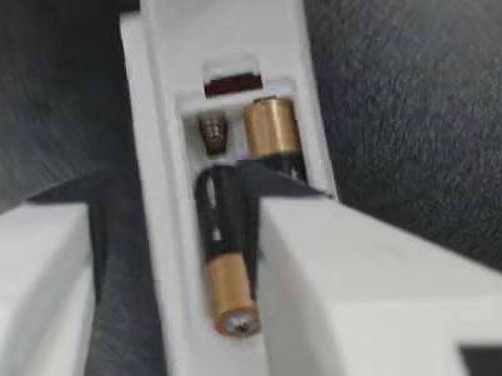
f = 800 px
The gold cap located at (270,124): how wide?
Answer: Roughly 13 millimeters
